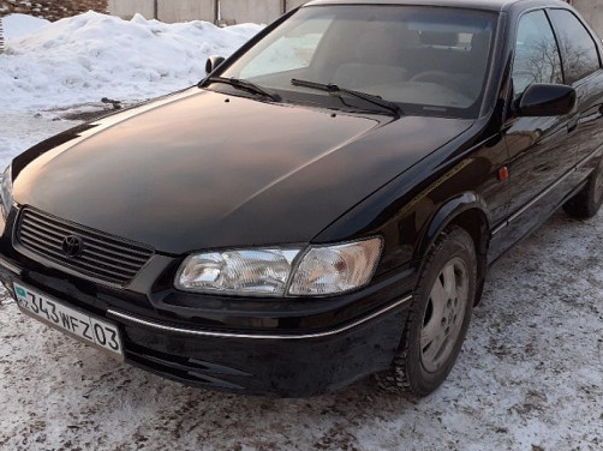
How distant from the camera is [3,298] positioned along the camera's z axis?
10.7 feet

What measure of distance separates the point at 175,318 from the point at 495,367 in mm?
1556

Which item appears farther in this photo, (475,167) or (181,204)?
(475,167)

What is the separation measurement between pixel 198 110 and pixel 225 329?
1.40m

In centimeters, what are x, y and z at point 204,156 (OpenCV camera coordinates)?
(-38, -27, 241)

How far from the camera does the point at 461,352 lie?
291cm

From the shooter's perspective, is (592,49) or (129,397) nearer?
(129,397)

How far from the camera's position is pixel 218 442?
226cm

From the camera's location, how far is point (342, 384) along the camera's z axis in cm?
207

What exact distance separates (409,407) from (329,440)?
0.39 metres

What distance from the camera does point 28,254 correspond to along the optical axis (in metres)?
2.24

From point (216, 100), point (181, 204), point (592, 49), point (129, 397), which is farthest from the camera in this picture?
point (592, 49)

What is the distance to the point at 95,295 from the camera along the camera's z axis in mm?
2035

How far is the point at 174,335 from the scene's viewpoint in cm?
194

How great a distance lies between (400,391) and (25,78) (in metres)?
9.08

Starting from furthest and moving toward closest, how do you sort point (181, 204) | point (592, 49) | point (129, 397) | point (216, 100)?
point (592, 49)
point (216, 100)
point (129, 397)
point (181, 204)

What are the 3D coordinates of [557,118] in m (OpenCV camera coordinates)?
(1.39, -0.58, 3.40)

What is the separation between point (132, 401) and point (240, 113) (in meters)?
1.34

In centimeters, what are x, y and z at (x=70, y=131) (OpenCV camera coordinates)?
(-110, -45, 294)

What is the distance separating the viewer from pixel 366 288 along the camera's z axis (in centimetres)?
201

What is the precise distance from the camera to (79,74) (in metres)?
10.2

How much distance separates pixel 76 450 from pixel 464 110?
207 cm

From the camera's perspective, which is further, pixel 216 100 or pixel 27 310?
pixel 216 100
